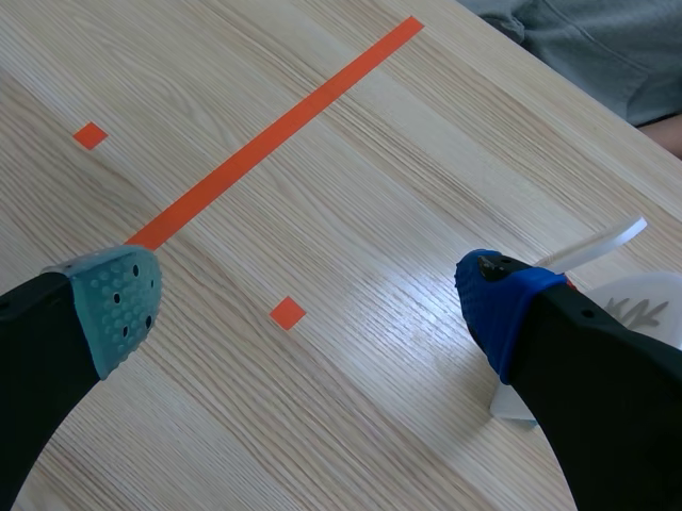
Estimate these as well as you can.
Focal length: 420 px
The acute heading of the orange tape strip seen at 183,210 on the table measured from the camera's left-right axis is 50 deg.
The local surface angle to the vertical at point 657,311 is 12 deg.
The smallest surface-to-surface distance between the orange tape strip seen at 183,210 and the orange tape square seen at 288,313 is 98 mm.
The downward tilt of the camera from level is 67 deg.
